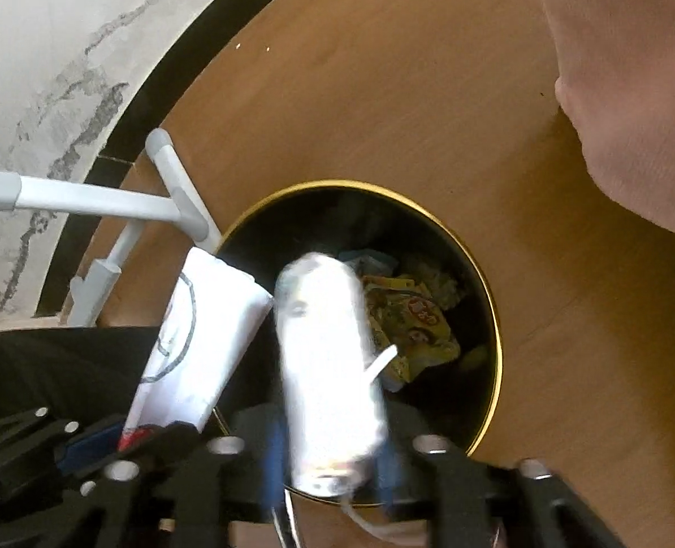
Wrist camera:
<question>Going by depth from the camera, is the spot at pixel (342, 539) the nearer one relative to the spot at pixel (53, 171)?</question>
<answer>yes</answer>
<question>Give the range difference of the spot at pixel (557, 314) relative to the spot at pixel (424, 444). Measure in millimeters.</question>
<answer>approximately 305 mm</answer>
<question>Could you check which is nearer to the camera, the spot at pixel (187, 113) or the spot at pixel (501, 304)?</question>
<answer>the spot at pixel (501, 304)</answer>
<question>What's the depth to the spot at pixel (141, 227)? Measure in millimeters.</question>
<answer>approximately 530 mm</answer>
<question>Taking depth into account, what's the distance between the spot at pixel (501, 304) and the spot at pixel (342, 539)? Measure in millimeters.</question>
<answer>approximately 500 mm</answer>
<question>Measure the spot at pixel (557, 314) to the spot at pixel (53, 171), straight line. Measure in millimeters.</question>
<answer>approximately 1008 mm</answer>
